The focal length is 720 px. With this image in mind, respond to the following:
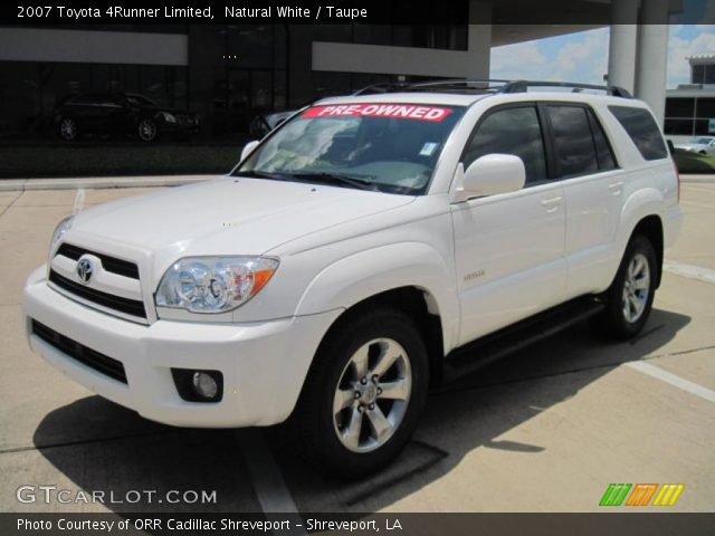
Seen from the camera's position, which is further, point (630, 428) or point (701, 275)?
point (701, 275)

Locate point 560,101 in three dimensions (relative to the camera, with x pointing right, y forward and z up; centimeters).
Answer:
(137, 485, 113)

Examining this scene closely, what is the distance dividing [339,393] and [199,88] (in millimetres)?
25042

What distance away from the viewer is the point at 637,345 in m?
5.57

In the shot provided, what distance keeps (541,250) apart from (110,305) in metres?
2.53

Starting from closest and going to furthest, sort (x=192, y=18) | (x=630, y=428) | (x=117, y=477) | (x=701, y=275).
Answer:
(x=117, y=477), (x=630, y=428), (x=701, y=275), (x=192, y=18)

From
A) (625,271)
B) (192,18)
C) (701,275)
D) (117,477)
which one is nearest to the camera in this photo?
(117,477)

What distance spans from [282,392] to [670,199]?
13.8 feet

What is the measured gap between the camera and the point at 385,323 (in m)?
3.34

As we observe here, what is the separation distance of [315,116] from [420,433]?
2.15 meters

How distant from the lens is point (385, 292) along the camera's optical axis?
3.42m

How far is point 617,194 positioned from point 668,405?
5.10 ft

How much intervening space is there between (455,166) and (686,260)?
20.1 ft

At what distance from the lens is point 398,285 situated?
337 centimetres

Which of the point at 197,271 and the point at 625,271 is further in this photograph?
the point at 625,271

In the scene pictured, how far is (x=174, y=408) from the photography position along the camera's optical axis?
293 cm

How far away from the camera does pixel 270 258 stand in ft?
9.75

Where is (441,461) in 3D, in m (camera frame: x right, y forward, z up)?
(0.43, 3.66, -0.99)

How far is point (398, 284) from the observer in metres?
3.37

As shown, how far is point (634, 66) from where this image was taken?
1030 inches

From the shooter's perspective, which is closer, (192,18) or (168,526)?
(168,526)

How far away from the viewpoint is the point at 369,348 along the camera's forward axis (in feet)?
11.0

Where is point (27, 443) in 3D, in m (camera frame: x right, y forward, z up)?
(-1.73, 3.75, -0.92)
